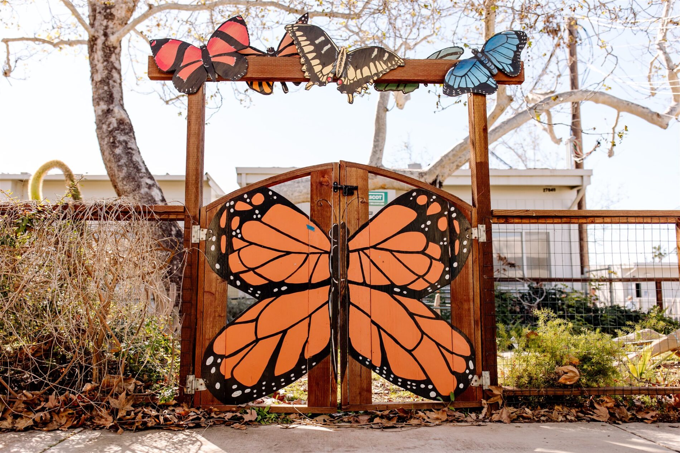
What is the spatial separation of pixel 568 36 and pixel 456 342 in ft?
28.2

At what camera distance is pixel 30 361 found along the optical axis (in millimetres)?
3535

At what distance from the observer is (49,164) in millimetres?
5781

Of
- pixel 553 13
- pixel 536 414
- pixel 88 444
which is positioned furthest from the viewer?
pixel 553 13

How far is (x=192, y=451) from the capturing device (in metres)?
2.84

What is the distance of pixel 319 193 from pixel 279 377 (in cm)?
140

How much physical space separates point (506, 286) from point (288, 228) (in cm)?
718

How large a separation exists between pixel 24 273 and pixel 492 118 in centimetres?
750

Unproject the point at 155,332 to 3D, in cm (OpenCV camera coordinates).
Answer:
(-150, 87, 398)

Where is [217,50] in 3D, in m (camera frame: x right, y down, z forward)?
(-0.98, -1.41, 3.91)

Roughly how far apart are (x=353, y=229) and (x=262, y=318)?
0.95 metres

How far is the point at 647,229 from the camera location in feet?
14.0

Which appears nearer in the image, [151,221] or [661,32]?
[151,221]

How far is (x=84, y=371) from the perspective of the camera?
3.44m

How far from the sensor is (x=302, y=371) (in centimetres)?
360

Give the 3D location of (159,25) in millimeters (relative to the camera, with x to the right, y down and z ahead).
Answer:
(-3357, -3722, 9055)

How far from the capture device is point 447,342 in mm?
3697

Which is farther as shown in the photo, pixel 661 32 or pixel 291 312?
pixel 661 32

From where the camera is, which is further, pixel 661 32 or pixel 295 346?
pixel 661 32

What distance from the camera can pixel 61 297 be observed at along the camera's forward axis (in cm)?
346

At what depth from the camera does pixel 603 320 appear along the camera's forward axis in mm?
7883

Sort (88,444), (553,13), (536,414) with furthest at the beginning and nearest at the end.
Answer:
(553,13) > (536,414) > (88,444)

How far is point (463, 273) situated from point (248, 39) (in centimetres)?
254
